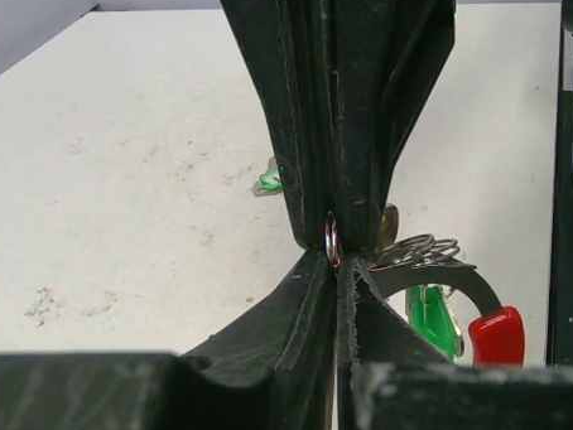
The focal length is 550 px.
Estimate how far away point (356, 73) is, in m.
0.12
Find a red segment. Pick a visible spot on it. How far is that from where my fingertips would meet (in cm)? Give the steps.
Where the fingertips would meet: pixel (335, 261), depth ≈ 14.9 cm
Red segment: pixel (496, 331), depth ≈ 17.2 cm
Forward = object depth − fingertip depth = 17.2 − 14.9 = 2.3 cm
Right of the fingertips ≈ 5.0 cm
Down from the fingertips ≈ 2.4 cm
Distance = √(forward² + right² + down²) = √(2.3² + 5.0² + 2.4²) = 6.0 cm
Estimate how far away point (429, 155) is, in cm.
46.8
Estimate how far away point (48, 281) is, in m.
0.42
